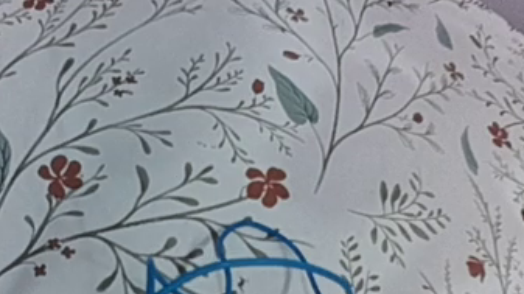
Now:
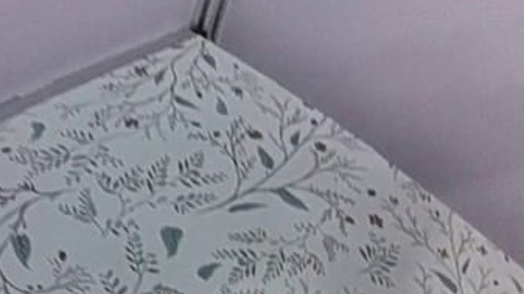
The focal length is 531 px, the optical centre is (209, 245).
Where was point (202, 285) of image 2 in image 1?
out of view
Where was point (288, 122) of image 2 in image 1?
out of view
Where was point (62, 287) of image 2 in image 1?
out of view
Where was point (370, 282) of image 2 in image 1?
out of view
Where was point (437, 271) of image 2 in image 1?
out of view
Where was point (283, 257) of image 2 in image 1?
out of view
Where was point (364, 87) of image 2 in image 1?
out of view
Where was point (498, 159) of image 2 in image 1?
out of view
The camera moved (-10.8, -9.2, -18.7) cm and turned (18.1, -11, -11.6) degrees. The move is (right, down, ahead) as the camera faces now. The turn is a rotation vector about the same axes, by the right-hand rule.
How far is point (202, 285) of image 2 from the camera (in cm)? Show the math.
Same point in image 1: out of view, so can't triangulate
Depth by eye ≈ 40.4 cm
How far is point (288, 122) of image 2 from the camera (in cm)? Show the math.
Same point in image 1: out of view, so can't triangulate
Depth by eye ≈ 56.4 cm
